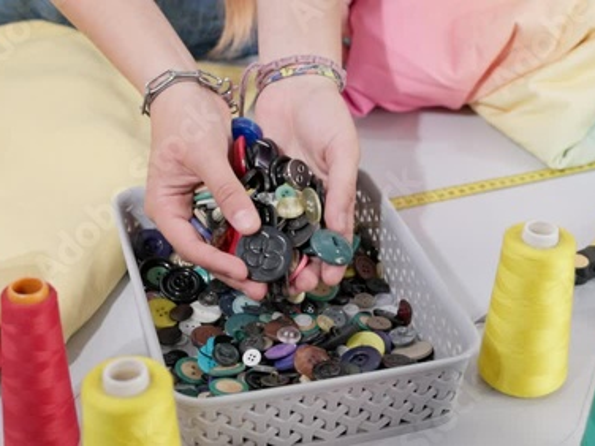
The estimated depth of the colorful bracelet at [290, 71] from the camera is 1.193 metres.
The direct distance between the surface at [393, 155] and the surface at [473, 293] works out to 0.207 metres.
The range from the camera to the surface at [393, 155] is 1.296 metres.
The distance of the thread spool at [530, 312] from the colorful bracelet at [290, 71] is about 0.308 metres.
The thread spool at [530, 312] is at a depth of 0.994 metres.
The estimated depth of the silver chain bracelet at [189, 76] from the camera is 1.143 metres.
